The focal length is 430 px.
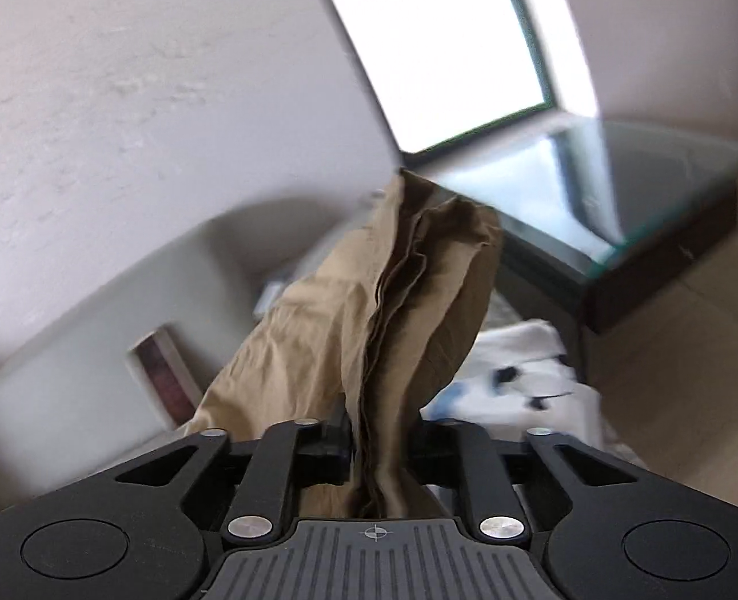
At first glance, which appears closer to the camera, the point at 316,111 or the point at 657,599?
the point at 657,599

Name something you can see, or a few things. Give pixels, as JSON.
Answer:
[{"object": "bright window", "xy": [428, 43]}, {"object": "dark glass-topped table", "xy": [652, 215]}]

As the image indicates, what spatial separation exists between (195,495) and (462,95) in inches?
37.05

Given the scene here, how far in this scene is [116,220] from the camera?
662 mm

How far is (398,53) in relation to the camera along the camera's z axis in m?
0.776

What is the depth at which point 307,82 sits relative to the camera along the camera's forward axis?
2.243ft

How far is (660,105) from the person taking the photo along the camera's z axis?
0.839 m

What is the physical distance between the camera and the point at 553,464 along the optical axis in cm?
7.2

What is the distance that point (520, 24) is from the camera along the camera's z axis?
0.815m

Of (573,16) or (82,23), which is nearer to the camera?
(82,23)

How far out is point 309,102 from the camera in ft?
2.292

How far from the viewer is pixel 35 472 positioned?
0.611m

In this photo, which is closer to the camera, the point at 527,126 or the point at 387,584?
the point at 387,584

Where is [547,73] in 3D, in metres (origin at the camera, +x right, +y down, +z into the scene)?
(0.427, -0.555, 0.875)

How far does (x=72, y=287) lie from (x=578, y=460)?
848mm

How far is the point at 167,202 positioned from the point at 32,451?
551 millimetres

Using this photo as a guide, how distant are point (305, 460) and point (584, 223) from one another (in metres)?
0.535

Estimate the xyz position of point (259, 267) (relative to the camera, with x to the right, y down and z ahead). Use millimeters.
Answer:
(-196, -59, 757)
